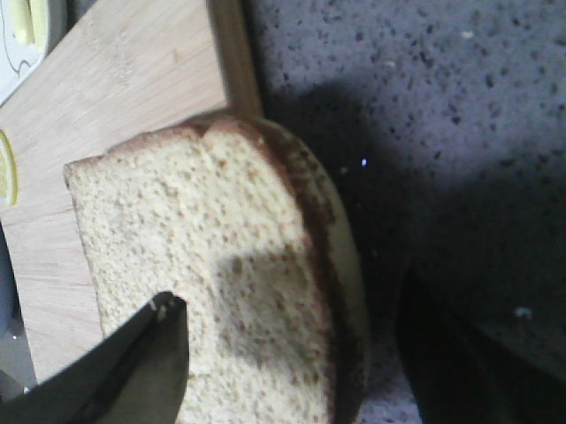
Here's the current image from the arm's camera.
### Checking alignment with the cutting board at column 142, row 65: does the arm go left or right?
left

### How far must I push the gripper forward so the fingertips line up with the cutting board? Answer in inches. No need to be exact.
3 in

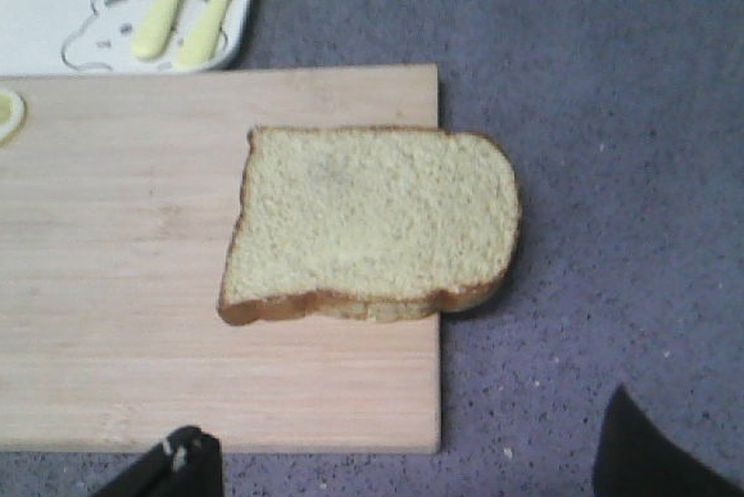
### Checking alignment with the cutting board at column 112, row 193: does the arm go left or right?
left

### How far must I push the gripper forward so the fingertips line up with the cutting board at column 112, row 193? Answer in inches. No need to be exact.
10 in

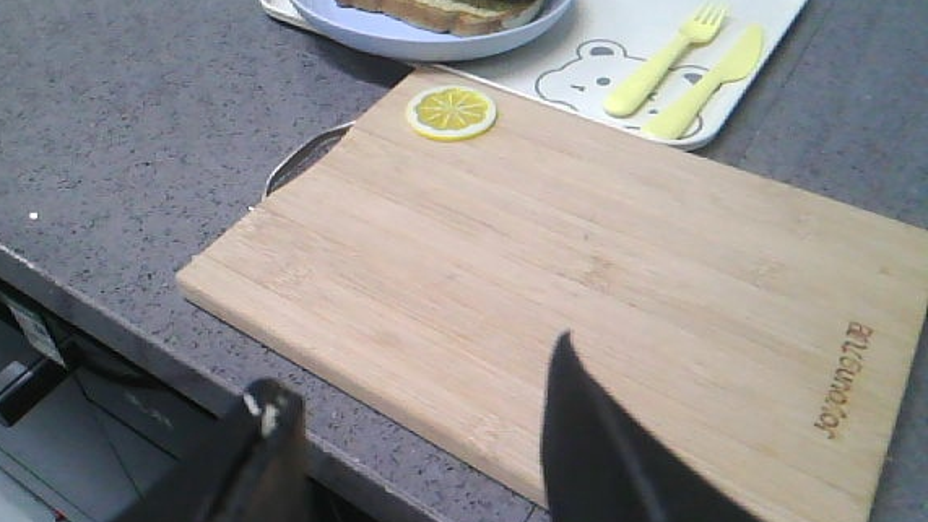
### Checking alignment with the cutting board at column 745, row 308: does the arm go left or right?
right

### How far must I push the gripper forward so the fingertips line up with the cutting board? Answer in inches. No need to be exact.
10 in

